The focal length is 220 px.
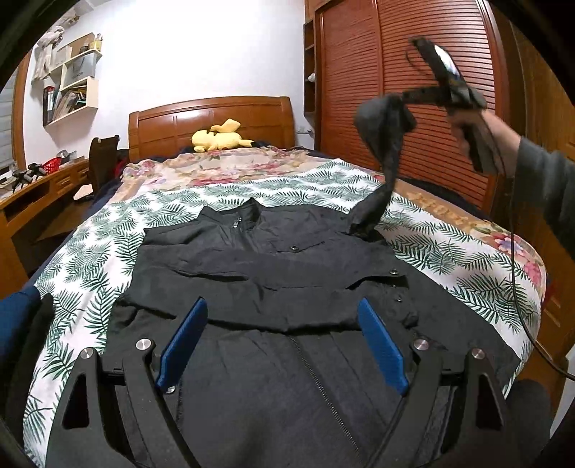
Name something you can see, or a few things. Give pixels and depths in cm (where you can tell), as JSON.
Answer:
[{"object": "bed", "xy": [108, 230], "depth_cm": 53.1}, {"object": "slatted wooden wardrobe", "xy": [413, 108]}, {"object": "yellow plush toy", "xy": [219, 139], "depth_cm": 142.3}, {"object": "black jacket", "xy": [273, 274], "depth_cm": 35.8}]

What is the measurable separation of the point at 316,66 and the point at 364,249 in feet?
5.252

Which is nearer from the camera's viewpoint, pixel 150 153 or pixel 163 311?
pixel 163 311

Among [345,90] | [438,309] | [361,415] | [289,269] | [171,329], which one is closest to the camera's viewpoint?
[171,329]

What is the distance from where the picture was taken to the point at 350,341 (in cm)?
23.5

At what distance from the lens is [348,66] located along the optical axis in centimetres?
101.8

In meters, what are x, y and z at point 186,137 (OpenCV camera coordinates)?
(-0.745, -0.819, 1.466)

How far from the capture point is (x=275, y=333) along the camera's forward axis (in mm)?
258

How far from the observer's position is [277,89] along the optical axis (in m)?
1.615

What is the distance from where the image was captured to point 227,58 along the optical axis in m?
1.346

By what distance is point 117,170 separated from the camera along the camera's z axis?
1.128m

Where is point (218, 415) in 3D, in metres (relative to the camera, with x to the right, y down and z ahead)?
(-0.058, 0.155, 0.148)

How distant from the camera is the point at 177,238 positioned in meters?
0.439

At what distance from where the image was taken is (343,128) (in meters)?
1.269

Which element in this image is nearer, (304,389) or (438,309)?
(304,389)

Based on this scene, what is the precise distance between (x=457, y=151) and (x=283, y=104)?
4.954 ft

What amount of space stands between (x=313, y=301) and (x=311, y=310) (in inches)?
0.68

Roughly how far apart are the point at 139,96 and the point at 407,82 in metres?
1.855
